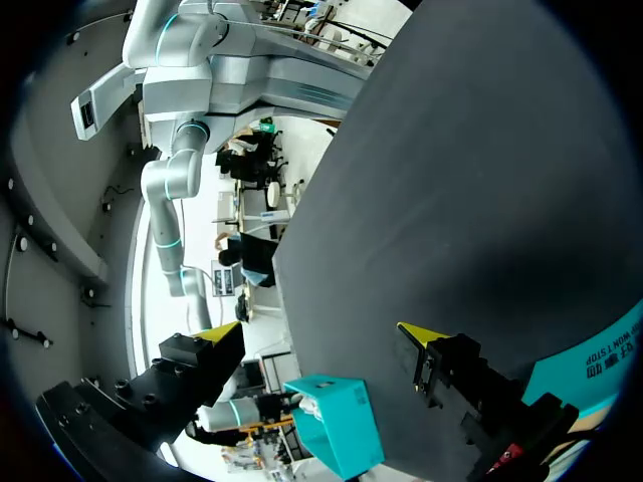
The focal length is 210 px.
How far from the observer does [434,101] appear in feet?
0.870

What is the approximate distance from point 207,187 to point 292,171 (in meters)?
1.917

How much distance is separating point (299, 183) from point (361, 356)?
261.6cm

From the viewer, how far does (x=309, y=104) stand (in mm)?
719

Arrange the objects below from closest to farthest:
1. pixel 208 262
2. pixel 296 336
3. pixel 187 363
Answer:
pixel 187 363 < pixel 296 336 < pixel 208 262

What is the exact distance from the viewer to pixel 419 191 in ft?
1.083

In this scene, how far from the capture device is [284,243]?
40.28 inches

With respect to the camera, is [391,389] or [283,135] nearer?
[391,389]

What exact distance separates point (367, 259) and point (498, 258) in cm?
29.3

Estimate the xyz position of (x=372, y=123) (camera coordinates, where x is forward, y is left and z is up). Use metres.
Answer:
(0.419, -0.120, 0.283)

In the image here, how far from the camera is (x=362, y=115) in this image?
44.8cm

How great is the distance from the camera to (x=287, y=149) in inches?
131.04

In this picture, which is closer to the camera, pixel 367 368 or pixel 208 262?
pixel 367 368

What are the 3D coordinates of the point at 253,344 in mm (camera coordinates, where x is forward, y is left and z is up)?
(2775, 971, -1451)

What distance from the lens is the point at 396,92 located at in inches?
13.29

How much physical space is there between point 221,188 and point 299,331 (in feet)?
12.544

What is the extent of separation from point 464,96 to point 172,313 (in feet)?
11.727

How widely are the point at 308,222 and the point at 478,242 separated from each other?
584 mm

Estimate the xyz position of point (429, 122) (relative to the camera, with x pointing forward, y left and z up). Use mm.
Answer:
(287, -190, 215)

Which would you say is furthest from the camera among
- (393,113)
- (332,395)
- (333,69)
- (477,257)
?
(333,69)

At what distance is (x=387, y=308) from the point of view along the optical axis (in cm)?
41.2

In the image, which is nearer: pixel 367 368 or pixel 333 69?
pixel 367 368

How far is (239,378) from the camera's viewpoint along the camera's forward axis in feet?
7.101
